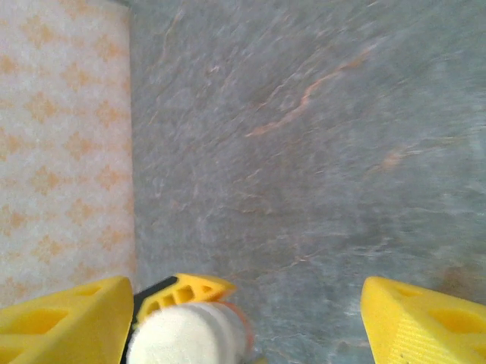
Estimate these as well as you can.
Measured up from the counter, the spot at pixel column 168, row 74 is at 0 millimeters.
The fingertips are 213 millimeters off the counter.
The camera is 276 millimeters above the counter.
